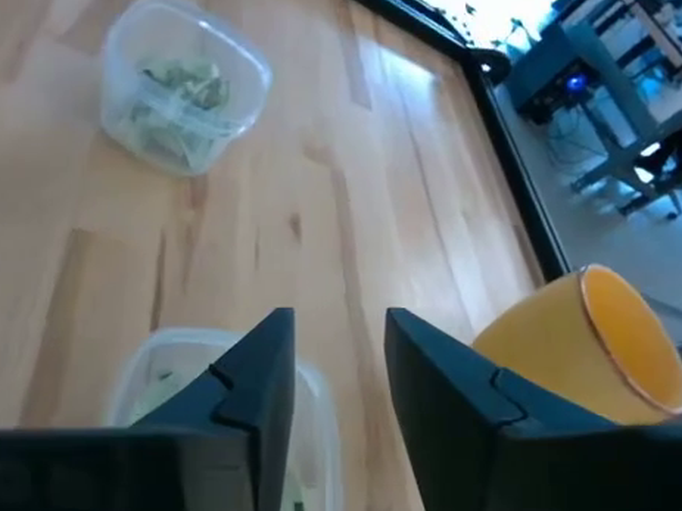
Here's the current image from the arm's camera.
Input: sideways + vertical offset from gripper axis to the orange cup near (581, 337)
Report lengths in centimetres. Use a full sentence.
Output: To center the orange cup near (581, 337) on the tool axis, the gripper moves 12.6 centimetres to the right and 6.8 centimetres down.
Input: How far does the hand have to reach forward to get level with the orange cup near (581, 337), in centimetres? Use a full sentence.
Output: Only counting the approach direction, the orange cup near (581, 337) is forward of the fingertip plane by 11.2 centimetres.
